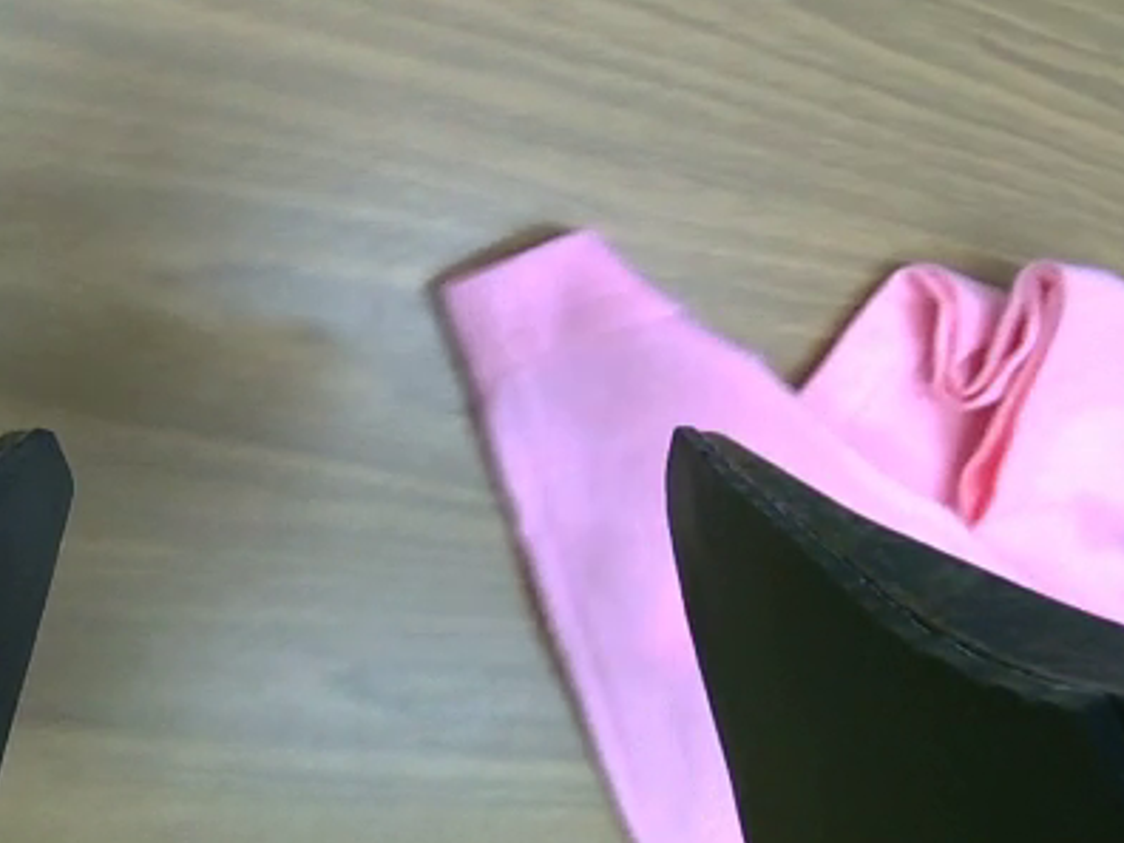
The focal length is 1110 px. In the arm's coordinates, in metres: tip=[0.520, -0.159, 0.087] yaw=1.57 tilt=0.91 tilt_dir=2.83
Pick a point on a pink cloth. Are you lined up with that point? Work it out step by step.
Pink cloth: pixel (1060, 430)
Spot straight below the gripper: (250, 405)
Error right in the image: about 0.212 m
Error up in the image: about -0.015 m
Image right, in the arm's axes = (cos(yaw), sin(yaw)) = (cos(1.57), sin(1.57)) = (0.001, 1.000)
Image up, in the arm's axes = (-sin(yaw), cos(yaw)) = (-1.000, 0.001)
Move = error right * image right + error up * image up = 0.212 * (0.001, 1.000) + (-0.015) * (-1.000, 0.001) = (0.015, 0.212) m
New position = tip + move = (0.520, -0.159) + (0.015, 0.212) = (0.535, 0.053) m
Distance to move = sqrt(0.015^2 + 0.212^2) = 0.213 m
Lined up (within 0.02 m)? 0.213 >= 0.02, so no
